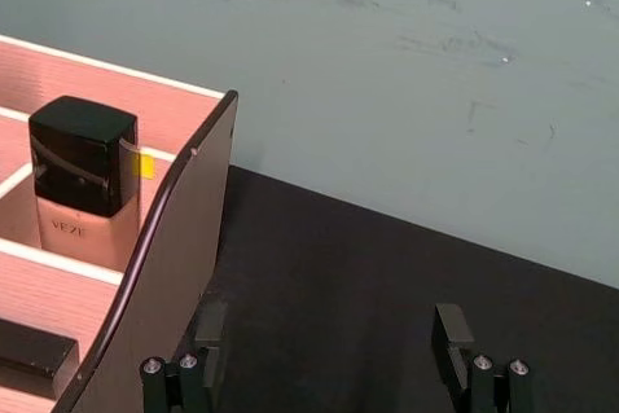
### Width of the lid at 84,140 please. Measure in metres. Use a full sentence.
For the lid at 84,140, the width is 0.042 m.

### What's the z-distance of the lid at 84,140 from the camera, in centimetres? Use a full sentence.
The z-distance from the camera to the lid at 84,140 is 20.4 cm.

